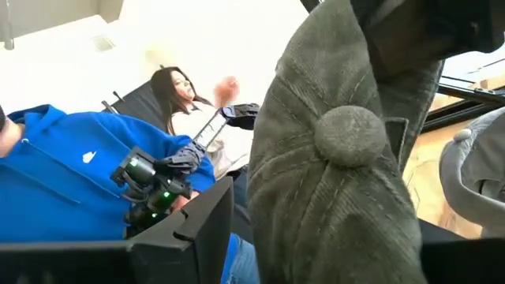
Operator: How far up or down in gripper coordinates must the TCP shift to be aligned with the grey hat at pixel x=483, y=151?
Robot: Down by 6.1 cm.
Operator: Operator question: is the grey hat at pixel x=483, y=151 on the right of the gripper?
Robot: Yes.
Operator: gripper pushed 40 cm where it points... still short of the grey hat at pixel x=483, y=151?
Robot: No.
